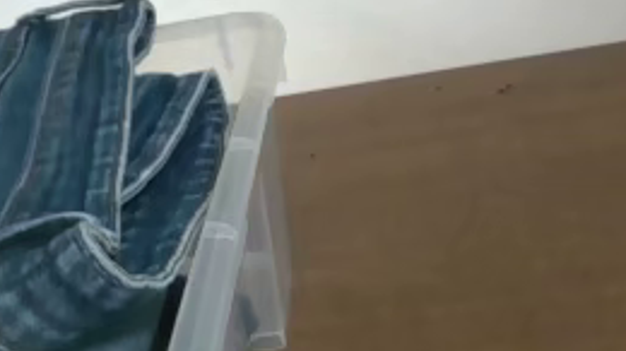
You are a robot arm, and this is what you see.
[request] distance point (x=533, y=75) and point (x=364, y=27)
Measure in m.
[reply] I get 0.130 meters.
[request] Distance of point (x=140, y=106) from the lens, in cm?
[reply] 30.6 centimeters, roughly.
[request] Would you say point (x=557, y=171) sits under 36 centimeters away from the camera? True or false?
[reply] False
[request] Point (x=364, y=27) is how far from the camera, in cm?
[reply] Estimated at 61.8 centimeters.
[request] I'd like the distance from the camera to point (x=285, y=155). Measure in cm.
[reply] Looks like 54.9 centimeters.
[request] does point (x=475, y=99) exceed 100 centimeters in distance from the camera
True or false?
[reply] False
